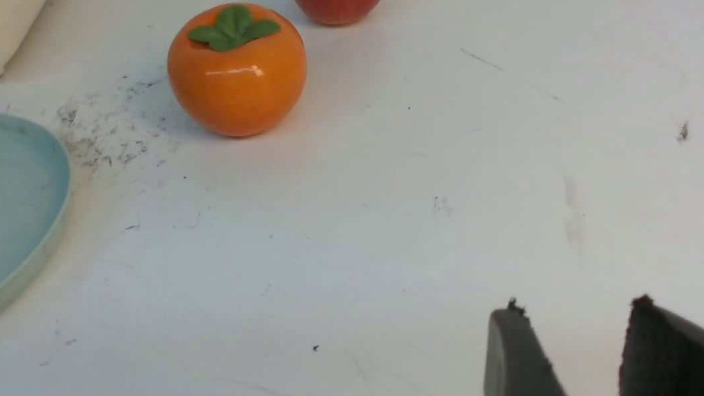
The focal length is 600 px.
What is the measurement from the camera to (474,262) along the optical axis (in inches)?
11.43

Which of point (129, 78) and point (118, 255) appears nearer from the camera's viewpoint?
point (118, 255)

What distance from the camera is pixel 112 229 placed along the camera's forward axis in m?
0.318

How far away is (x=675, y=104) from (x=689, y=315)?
16.8 cm

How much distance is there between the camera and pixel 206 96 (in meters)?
0.338

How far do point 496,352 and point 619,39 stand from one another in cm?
40.7

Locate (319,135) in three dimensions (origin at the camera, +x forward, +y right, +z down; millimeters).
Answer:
(371, -20, -39)

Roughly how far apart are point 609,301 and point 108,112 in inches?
12.69

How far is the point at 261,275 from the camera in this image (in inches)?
11.42

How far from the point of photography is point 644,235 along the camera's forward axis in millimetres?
299

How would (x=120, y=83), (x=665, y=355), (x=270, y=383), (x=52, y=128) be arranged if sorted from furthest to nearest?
1. (x=120, y=83)
2. (x=52, y=128)
3. (x=270, y=383)
4. (x=665, y=355)

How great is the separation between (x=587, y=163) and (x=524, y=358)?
273 mm

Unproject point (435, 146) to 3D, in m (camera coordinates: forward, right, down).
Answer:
(0.359, 0.050, -0.031)

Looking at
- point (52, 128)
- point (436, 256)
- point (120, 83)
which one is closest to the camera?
point (436, 256)

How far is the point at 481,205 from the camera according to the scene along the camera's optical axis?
320mm

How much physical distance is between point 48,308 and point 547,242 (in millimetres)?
241

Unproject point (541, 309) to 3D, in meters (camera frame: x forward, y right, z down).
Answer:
(0.268, 0.084, 0.049)

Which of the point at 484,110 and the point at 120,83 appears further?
the point at 120,83

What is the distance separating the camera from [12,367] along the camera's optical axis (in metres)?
0.257

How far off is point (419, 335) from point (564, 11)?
1.069ft

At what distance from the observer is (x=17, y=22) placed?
0.423 metres

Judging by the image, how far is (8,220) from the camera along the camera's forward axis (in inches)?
12.78

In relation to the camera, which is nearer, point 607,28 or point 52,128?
point 52,128
